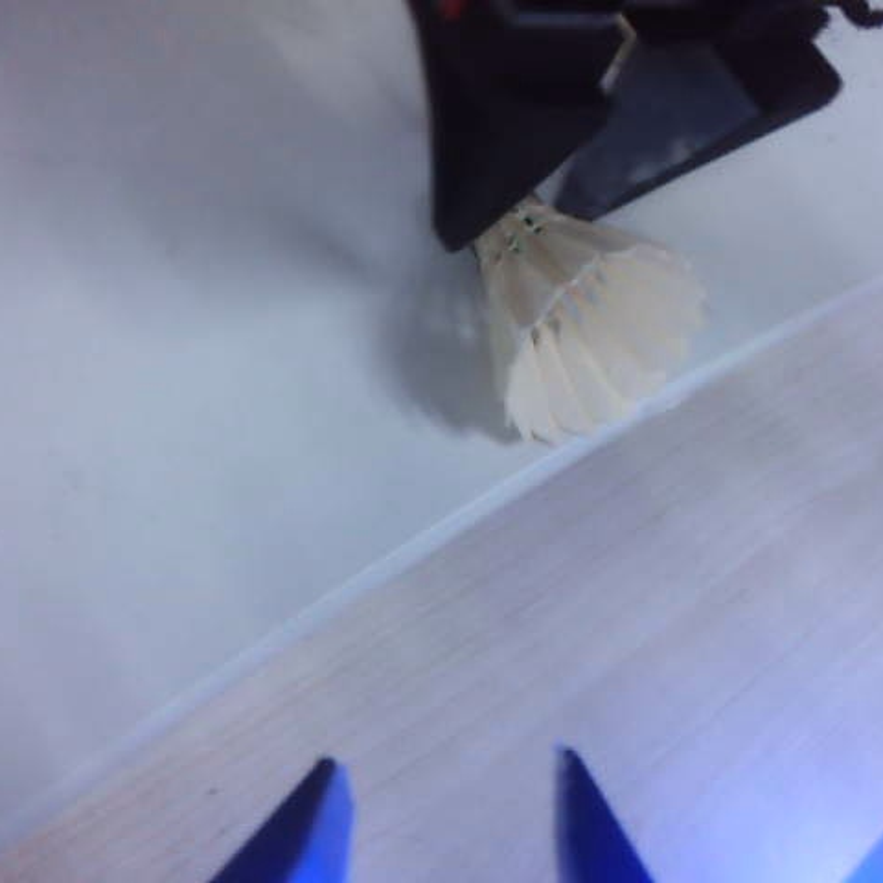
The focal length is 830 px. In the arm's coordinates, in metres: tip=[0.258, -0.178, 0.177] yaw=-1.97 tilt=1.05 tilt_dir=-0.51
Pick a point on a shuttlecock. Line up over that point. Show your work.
Shuttlecock: at (595, 311)
Where the gripper would land: (373, 873)
Error right in the picture ≈ 0.047 m
Error up in the picture ≈ 0.158 m
Picture right, in the arm's axes = (cos(yaw), sin(yaw)) = (cos(-1.97), sin(-1.97)) = (-0.389, -0.921)
Picture up, in the arm's axes = (-sin(yaw), cos(yaw)) = (0.921, -0.389)
Move = error right × picture right + error up × picture up = 0.047 × (-0.389, -0.921) + 0.158 × (0.921, -0.389) = (0.127, -0.105) m
New position = tip + move = (0.258, -0.178) + (0.127, -0.105) = (0.385, -0.283) m
Distance to move = √(0.127² + (-0.105)²) = 0.165 m
Already lined up (within 0.02 m)? 0.165 ≥ 0.02, so no
